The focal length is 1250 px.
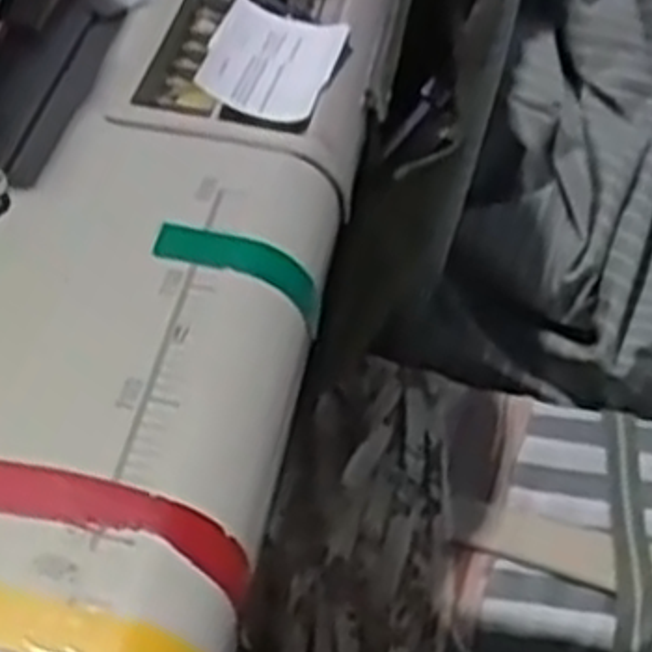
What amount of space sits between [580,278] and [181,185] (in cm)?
46.3

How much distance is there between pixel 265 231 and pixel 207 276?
4.7 centimetres

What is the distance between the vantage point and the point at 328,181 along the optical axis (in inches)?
18.17

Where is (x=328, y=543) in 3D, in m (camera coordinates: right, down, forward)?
(0.001, 0.121, 0.708)

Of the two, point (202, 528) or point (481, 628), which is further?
point (481, 628)

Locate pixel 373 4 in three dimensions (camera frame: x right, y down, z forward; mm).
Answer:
(20, -138, 533)

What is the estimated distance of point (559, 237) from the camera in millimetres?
868

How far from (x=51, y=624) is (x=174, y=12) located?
29.5cm

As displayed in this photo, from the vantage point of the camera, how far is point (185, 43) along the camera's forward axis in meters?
0.52

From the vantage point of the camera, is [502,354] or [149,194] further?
[502,354]

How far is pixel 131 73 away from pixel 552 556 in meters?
0.40

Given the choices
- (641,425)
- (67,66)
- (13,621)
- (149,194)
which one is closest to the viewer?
(13,621)

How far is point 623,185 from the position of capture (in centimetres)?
86.3

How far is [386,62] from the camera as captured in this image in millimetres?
530

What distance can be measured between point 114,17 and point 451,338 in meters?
0.42

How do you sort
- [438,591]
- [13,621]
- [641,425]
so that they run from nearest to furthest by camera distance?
[13,621] < [438,591] < [641,425]

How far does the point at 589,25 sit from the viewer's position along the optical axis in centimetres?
88.4

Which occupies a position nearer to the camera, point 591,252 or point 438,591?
point 438,591

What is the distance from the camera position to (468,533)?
733mm

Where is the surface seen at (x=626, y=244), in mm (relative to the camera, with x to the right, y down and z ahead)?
(203, -55, 860)

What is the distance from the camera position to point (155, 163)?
441 mm

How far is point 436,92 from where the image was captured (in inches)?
22.28

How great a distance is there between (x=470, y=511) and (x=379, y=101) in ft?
1.02
